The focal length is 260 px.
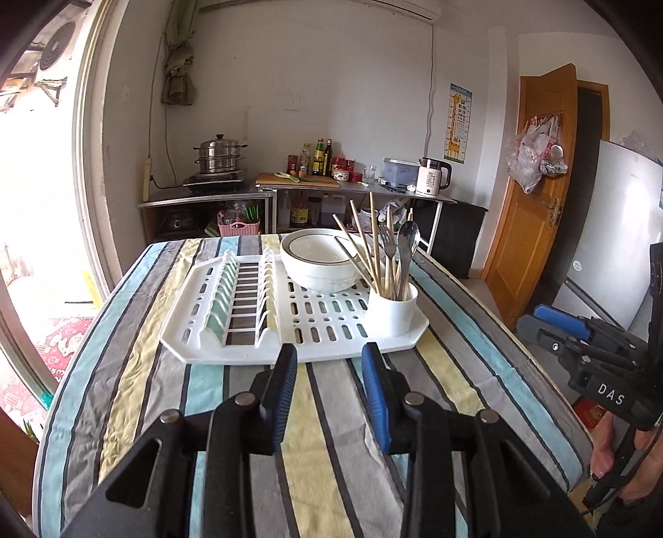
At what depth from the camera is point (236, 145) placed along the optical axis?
1.18m

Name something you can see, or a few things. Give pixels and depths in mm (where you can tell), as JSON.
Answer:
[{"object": "plate", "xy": [321, 259]}, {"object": "white utensil cup", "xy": [392, 309], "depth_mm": 326}, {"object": "steamer pot", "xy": [220, 153], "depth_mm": 1144}, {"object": "door", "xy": [535, 199], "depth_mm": 1245}, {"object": "spoon", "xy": [408, 240], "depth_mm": 351}, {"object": "fridge", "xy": [613, 240]}]

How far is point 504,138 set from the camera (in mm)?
1429

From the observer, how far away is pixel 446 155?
1683 mm

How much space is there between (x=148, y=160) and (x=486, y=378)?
1.51 metres

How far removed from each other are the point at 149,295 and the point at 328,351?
34.8cm

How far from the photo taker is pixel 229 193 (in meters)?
1.14

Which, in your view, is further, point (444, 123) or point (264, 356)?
point (444, 123)

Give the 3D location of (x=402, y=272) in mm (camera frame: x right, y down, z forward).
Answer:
(108, -17, 360)

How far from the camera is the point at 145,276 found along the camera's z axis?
1.448 feet

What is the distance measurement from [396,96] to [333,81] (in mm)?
458

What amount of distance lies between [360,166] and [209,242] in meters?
1.36

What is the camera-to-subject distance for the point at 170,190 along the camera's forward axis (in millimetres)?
1204

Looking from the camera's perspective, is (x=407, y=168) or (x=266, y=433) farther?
(x=407, y=168)

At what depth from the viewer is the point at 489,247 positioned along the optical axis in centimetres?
194.1

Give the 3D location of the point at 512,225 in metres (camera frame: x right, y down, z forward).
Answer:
(1.461, -0.468, 1.588)

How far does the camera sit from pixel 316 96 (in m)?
1.33

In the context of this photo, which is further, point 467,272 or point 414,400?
point 467,272
